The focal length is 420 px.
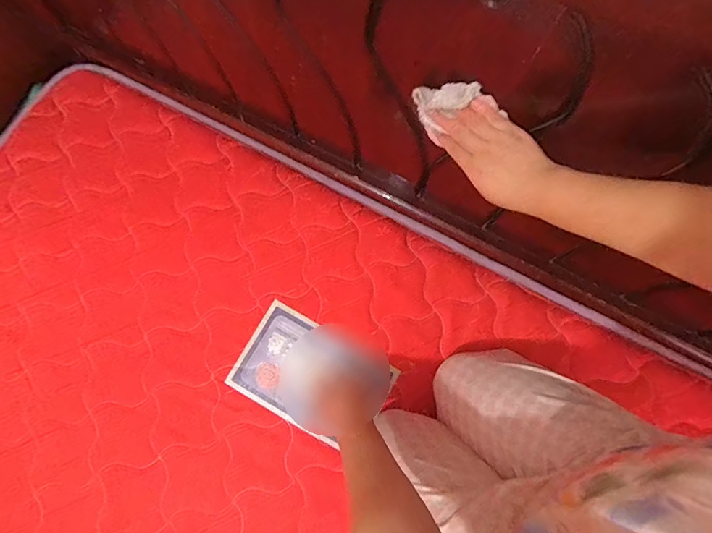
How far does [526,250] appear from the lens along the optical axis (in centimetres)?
71.4

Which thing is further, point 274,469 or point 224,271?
point 224,271

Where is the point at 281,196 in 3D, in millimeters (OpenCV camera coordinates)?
(-150, -141, 840)

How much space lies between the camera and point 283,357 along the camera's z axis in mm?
765

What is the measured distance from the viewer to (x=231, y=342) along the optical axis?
30.72 inches

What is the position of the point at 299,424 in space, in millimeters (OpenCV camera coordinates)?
(-101, 284, 741)

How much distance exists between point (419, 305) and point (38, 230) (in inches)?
30.26

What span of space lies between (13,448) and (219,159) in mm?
634

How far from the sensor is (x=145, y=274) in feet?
2.662

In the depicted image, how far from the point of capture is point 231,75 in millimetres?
706

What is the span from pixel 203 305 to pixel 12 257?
1.289 feet

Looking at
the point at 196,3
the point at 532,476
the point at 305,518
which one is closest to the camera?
the point at 532,476

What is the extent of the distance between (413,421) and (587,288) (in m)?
0.365

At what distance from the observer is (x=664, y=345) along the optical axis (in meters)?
0.725

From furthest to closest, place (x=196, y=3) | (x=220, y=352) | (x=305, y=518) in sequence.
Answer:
(x=220, y=352), (x=305, y=518), (x=196, y=3)

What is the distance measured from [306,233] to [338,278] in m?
0.110

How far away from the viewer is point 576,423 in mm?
539

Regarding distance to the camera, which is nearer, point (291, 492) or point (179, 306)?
point (291, 492)

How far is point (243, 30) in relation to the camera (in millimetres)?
592

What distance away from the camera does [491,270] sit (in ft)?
2.604

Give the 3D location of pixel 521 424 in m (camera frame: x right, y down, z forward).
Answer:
(0.229, 0.218, 0.571)

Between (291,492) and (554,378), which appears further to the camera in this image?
(291,492)

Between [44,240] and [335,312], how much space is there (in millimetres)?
598
